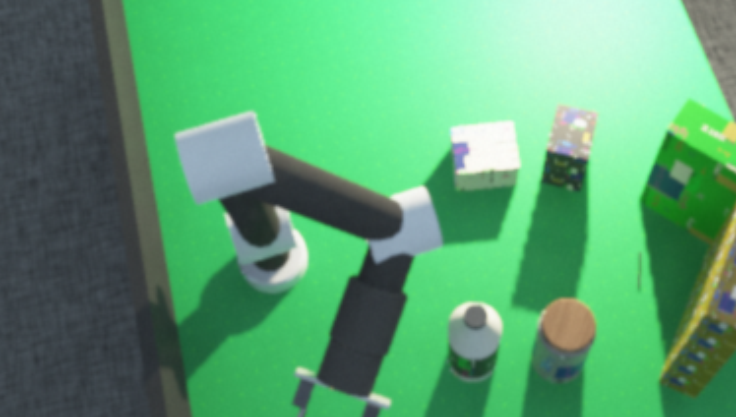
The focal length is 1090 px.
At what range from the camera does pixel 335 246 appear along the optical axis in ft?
5.225

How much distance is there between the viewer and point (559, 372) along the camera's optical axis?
4.715 ft

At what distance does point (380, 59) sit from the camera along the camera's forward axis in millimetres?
1714

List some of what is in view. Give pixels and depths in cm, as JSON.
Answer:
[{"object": "box", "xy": [705, 170], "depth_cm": 140.1}, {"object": "jar", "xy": [563, 341], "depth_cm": 135.7}]

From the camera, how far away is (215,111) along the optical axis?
169.6 centimetres

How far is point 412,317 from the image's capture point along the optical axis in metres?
1.542

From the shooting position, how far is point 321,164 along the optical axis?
64.87 inches

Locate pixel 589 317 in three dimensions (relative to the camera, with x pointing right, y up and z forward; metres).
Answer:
(0.279, -0.137, 1.366)

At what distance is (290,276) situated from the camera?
5.061 ft

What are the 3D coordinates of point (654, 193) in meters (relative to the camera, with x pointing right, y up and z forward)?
(0.409, 0.021, 1.541)

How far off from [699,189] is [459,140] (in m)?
0.347

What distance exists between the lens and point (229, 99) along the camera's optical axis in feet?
5.587

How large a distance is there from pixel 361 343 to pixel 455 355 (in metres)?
0.226

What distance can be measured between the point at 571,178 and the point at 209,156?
0.684 m

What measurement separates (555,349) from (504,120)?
428 mm
